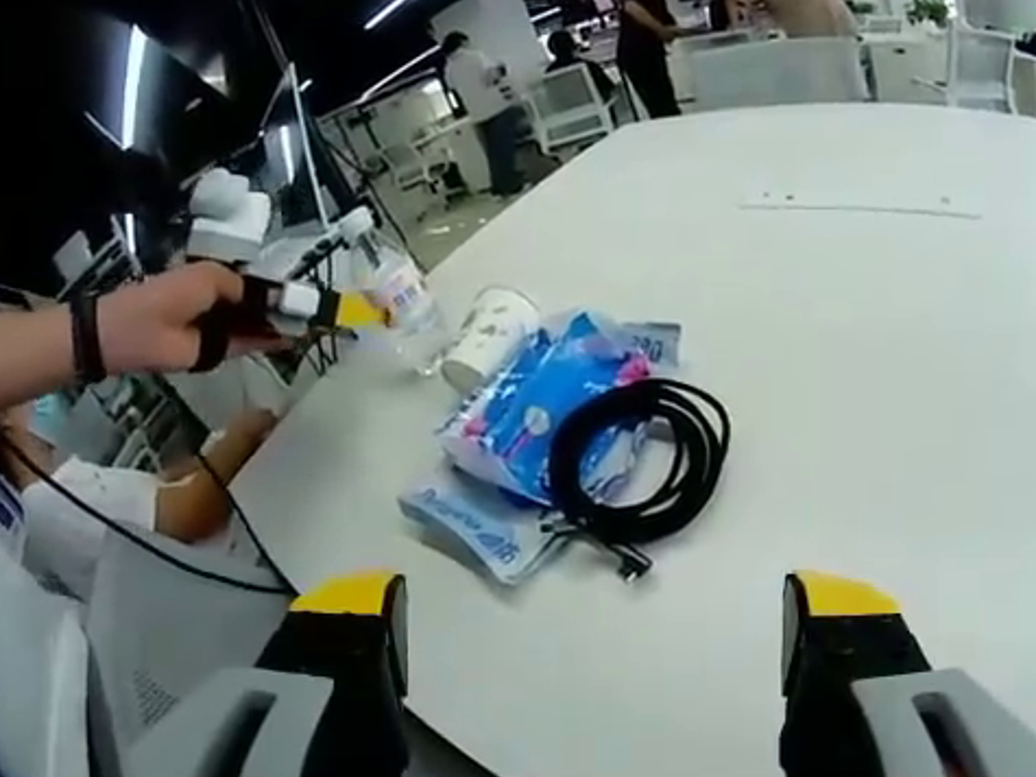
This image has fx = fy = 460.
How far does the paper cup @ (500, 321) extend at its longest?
96 millimeters
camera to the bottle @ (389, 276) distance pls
386 millimeters
